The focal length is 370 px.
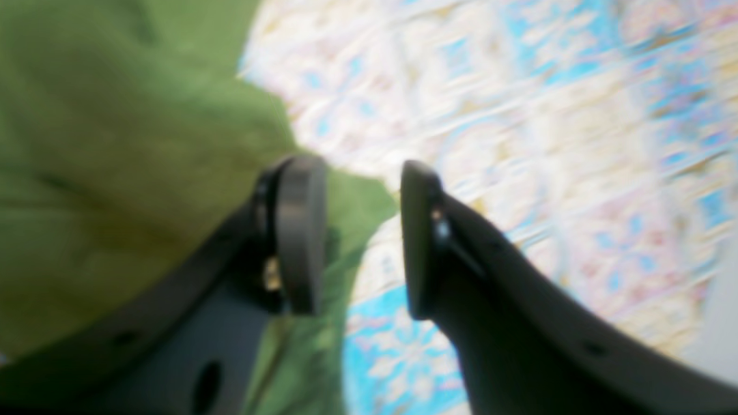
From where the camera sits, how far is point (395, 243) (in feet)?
0.837

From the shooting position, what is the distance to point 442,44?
0.901 feet

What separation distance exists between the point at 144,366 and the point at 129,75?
225mm

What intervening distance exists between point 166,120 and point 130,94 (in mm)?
31

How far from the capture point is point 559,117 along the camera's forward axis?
0.291m

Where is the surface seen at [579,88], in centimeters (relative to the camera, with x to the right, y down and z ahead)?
(16.4, -9.3, 29.7)

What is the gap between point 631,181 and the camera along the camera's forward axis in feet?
0.985

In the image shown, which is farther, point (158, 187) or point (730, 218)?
point (730, 218)

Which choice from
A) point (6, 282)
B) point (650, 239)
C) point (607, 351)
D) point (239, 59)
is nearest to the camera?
point (607, 351)

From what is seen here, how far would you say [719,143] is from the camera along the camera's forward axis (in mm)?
323

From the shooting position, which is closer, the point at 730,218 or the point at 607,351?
the point at 607,351

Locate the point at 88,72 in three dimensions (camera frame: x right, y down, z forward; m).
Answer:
(-0.167, -0.081, 0.215)

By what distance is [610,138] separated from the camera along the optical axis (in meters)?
0.299

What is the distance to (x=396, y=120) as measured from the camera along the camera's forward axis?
0.861ft

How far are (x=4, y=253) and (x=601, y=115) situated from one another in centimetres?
40.3

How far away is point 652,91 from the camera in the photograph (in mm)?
312

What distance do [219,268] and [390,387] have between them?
0.209 meters

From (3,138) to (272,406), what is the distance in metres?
0.222

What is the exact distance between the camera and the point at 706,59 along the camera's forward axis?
32.7cm

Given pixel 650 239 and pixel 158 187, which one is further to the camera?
pixel 650 239

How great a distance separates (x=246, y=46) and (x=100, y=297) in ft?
0.573

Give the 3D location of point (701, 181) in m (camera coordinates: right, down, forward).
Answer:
(0.274, -0.021, 0.315)

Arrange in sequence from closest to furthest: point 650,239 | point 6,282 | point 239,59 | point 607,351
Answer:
point 607,351
point 6,282
point 239,59
point 650,239
